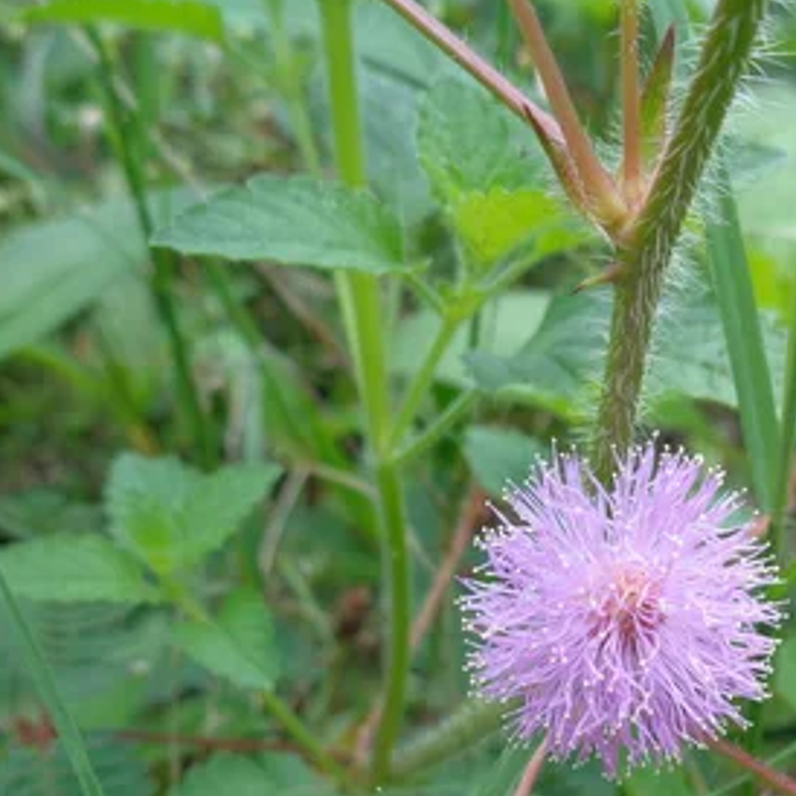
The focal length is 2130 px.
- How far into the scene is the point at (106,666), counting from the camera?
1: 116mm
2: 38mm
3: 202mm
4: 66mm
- 3
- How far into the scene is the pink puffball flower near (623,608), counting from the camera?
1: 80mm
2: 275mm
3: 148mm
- 3
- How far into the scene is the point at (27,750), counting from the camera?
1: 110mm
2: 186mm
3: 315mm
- 2
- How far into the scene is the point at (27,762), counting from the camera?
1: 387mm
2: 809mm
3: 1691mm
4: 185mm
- 4
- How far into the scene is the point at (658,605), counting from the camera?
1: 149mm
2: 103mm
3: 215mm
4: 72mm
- 1
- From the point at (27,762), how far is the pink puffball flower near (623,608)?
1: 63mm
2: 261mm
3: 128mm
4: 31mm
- 1
